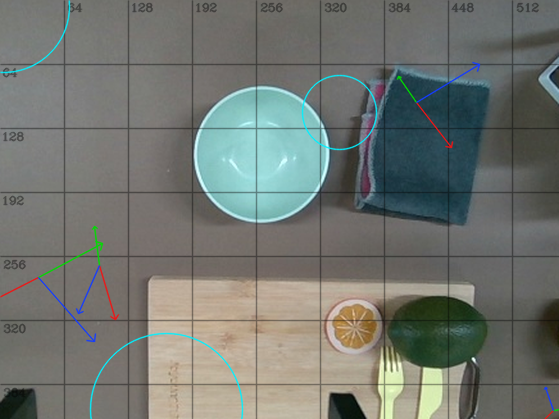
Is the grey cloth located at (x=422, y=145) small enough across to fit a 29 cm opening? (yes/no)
Yes
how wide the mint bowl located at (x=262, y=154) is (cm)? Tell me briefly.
Roughly 11.9 cm.
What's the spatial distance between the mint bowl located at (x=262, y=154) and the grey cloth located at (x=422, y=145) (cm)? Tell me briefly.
Around 15.3 cm, point to point.
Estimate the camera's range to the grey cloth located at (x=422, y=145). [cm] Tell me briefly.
Maybe 47.1 cm.
